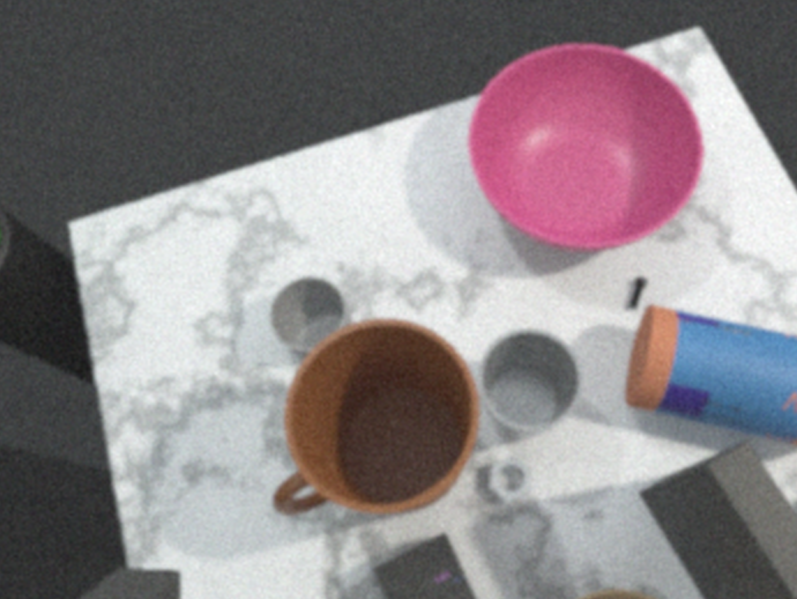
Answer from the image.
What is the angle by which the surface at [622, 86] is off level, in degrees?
64°

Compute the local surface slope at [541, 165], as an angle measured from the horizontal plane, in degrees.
3°

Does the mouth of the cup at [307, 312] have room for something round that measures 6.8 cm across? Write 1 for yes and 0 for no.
0

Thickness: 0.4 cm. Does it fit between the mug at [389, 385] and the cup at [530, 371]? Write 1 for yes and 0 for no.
1

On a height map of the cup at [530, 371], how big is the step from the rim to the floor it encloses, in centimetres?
6.2 cm

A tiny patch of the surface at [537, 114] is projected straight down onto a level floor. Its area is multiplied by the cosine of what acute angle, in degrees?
46°

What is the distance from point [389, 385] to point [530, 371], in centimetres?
9.7 cm

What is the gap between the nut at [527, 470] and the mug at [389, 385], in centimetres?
1.8 cm

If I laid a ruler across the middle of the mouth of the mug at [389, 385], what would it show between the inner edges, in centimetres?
9.2 cm

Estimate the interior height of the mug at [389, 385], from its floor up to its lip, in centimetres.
11.8 cm

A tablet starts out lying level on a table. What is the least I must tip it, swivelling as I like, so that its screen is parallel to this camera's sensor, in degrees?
21°

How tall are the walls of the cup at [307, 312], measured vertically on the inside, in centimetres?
3.6 cm

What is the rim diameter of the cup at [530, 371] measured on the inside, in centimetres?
5.7 cm

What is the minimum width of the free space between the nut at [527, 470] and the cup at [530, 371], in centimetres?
1.2 cm

